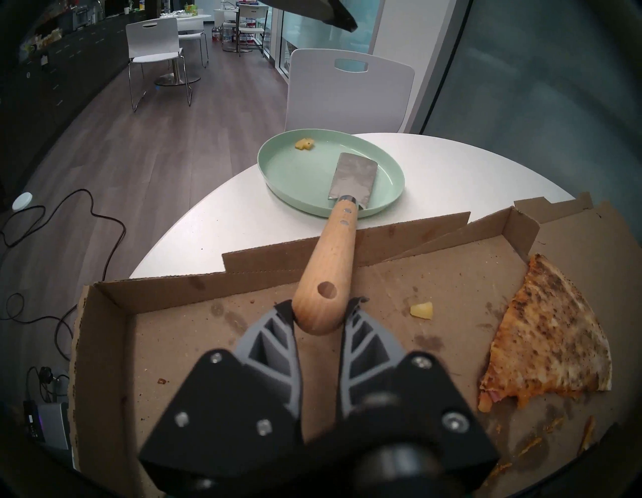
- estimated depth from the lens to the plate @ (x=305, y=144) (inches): 13
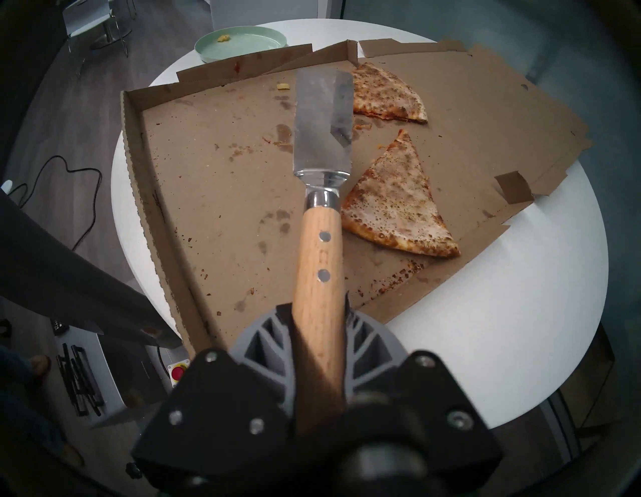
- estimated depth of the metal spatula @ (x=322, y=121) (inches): 7
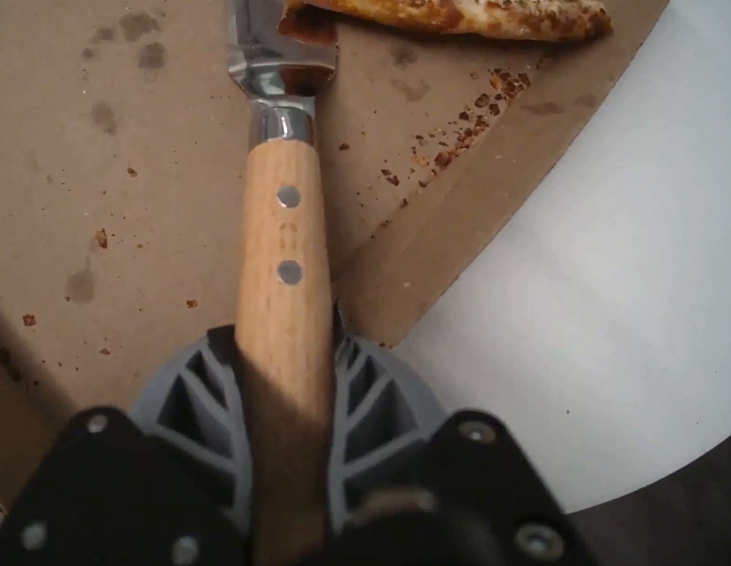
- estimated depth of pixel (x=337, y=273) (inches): 6
